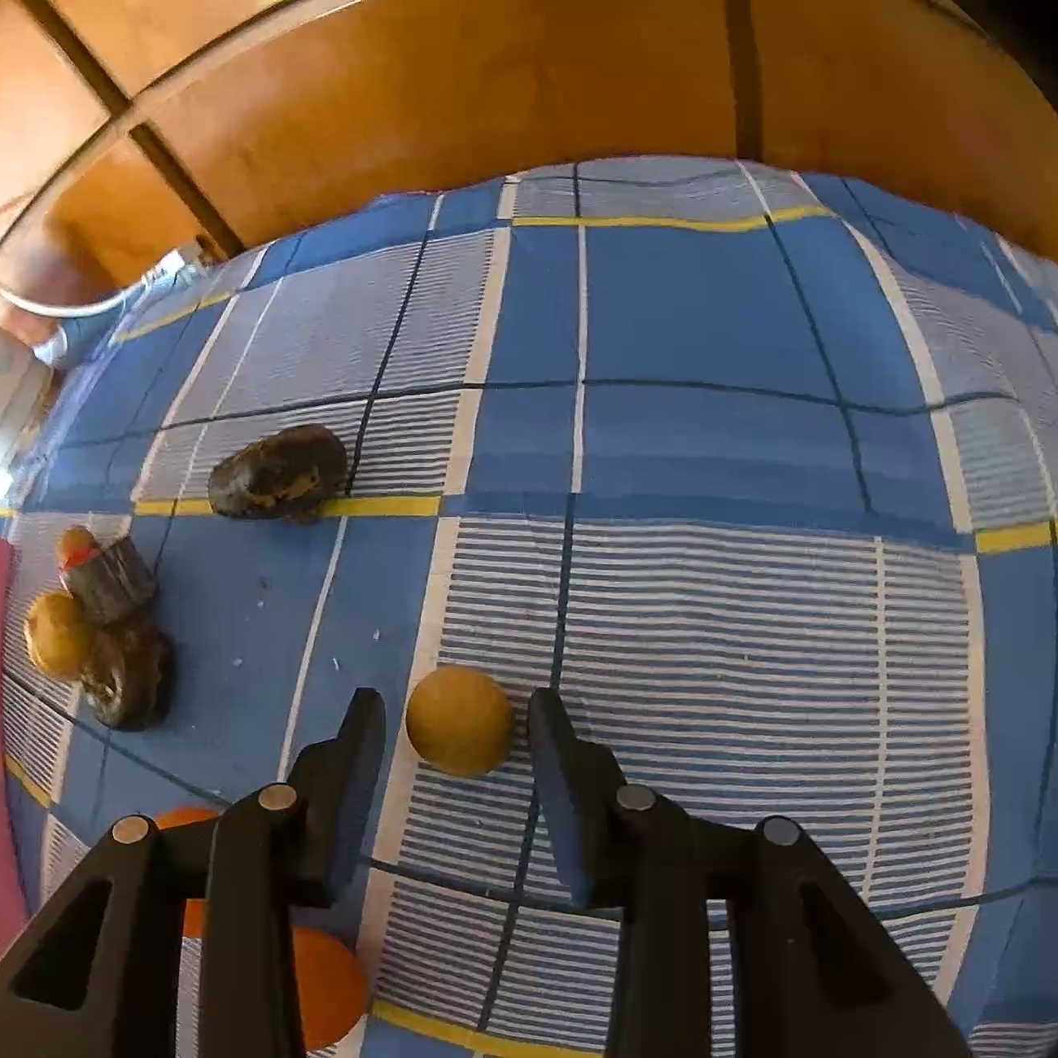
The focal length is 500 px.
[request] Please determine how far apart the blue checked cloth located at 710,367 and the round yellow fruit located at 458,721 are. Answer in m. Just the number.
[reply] 0.138
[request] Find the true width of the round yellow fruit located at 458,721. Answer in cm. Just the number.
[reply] 2.6
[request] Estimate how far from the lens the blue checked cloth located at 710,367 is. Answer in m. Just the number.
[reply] 0.144
